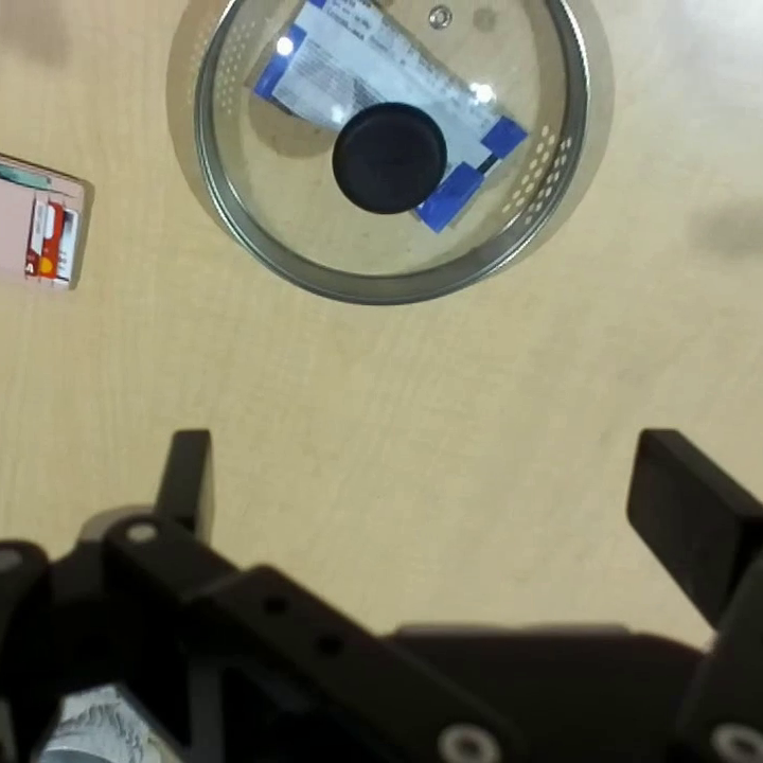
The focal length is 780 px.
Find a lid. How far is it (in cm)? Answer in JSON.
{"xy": [390, 158], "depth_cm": 36.8}
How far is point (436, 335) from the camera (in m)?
0.509
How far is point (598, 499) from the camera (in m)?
0.571
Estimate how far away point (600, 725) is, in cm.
8.3
